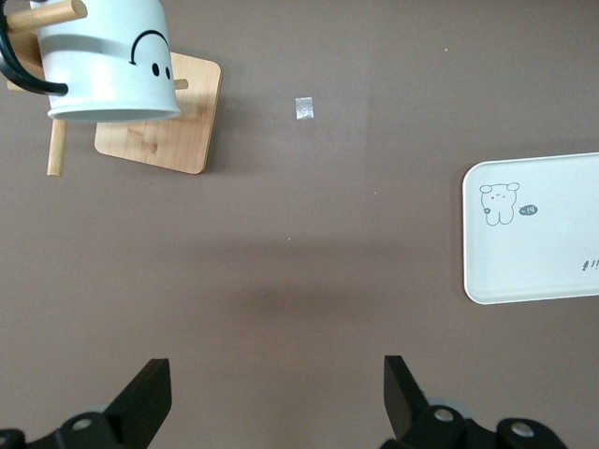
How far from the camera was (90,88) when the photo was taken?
0.24 m

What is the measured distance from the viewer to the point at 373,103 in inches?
20.52

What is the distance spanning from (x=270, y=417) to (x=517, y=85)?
64.0cm

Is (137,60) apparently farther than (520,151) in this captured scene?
No

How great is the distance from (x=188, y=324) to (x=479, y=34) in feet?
2.00

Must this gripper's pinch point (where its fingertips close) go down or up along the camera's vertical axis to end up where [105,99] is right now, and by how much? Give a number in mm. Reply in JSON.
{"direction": "up", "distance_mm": 151}

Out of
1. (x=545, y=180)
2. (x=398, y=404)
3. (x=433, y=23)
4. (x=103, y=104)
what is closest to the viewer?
(x=398, y=404)

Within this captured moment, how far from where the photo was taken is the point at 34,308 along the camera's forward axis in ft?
1.87

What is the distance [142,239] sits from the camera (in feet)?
1.81

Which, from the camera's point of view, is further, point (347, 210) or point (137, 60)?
point (347, 210)

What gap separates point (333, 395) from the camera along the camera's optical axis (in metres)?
0.59

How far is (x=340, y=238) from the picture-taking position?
0.55m

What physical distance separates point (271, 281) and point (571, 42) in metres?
0.55

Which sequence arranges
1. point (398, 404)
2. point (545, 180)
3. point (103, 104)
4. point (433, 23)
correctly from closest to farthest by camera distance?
point (398, 404)
point (103, 104)
point (433, 23)
point (545, 180)

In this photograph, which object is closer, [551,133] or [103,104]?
[103,104]

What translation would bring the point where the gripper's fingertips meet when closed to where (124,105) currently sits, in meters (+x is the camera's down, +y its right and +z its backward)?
(-0.148, -0.114, -0.087)

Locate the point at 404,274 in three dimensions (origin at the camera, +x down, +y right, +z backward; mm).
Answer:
(71, 158, -561)

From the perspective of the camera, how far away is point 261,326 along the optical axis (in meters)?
0.57

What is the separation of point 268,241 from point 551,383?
519mm

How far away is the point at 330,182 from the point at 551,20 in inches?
14.98

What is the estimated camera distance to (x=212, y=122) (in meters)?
0.52

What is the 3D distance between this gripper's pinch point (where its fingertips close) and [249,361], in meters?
0.45

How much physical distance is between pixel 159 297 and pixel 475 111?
0.55m

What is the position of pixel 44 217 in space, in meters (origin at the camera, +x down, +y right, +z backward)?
(-0.017, -0.393, -0.547)

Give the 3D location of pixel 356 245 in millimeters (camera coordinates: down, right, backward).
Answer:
(26, 82, -554)

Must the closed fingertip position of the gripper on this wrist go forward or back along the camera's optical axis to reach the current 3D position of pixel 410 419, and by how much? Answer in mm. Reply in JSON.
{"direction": "back", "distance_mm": 50}

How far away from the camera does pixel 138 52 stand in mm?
249
